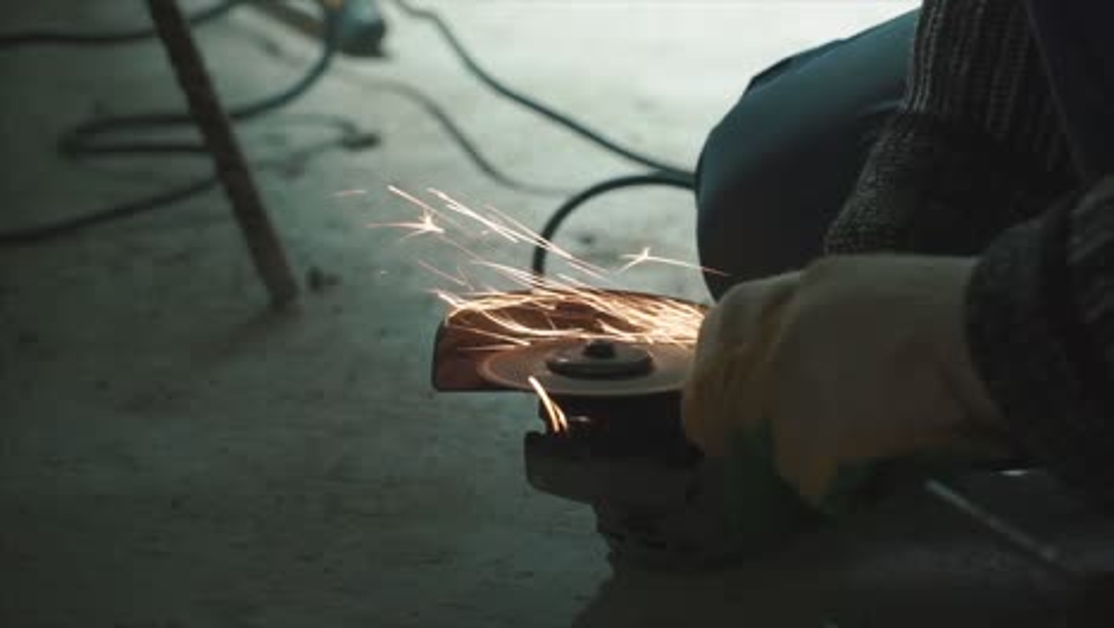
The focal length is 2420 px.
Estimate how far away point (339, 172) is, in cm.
243.4
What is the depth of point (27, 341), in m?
1.956
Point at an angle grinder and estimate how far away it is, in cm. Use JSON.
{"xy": [620, 441], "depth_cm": 136.4}
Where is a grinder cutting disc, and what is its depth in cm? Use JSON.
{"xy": [591, 369], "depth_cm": 135.3}
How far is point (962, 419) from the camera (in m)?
1.154
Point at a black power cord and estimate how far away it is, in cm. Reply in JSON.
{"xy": [593, 193], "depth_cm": 197.3}
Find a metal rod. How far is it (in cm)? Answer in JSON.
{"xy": [1005, 531], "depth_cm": 113.7}
